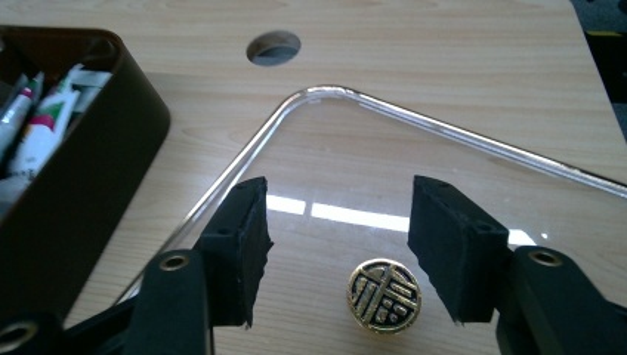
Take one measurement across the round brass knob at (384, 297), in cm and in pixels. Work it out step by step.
Actual size ≈ 3.2 cm
Opposite edges: (384, 259), (384, 332)
Size in pixels = 332 − 259 = 73 px
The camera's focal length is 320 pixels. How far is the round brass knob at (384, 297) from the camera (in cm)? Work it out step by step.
Distance = focal length × actual size / size in pixels = 320 × 3.2 / 73 = 14.0 cm
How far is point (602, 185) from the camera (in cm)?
18.8
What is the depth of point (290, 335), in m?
0.165
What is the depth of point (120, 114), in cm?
20.0
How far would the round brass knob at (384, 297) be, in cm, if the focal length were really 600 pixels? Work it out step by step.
Distance = focal length × actual size / size in pixels = 600 × 3.2 / 73 = 26.3 cm
